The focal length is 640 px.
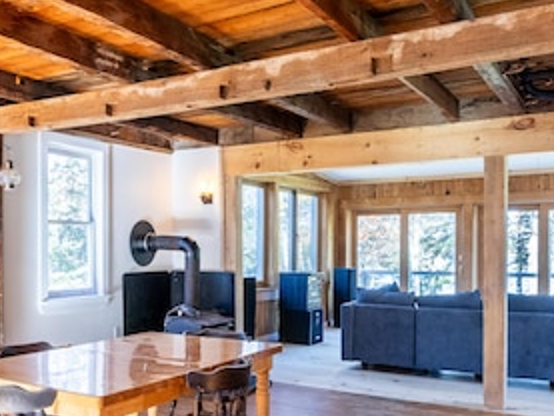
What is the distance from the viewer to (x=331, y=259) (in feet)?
37.9

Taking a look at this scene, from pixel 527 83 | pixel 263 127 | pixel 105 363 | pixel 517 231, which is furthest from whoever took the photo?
pixel 517 231

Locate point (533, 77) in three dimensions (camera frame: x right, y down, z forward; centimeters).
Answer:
(175, -90, 513)

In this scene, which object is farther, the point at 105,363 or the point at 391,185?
the point at 391,185

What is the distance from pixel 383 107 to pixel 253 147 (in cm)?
135

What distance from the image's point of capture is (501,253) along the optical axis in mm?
5861

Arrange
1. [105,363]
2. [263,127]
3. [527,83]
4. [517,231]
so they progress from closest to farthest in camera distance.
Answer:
[105,363] → [527,83] → [263,127] → [517,231]

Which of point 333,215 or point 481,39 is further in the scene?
point 333,215

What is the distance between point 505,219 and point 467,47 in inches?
115

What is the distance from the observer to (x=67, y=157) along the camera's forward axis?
5927mm

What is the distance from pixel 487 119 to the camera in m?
6.03

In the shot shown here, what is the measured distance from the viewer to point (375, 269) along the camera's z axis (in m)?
11.8

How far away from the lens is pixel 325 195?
1137 cm

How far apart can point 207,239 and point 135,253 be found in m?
0.86

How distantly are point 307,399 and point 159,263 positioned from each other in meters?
2.32

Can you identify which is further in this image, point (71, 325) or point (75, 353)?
point (71, 325)

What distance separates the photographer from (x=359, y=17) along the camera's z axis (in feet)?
11.6

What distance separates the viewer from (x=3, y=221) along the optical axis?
16.2 ft

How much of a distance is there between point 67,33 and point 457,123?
3.67 m

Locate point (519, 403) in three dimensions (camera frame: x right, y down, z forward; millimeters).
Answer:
(2057, 1725, 5957)

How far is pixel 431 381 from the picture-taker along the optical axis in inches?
269

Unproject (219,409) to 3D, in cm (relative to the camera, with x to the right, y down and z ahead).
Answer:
(-29, 100, 309)

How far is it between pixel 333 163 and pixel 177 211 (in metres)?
1.85
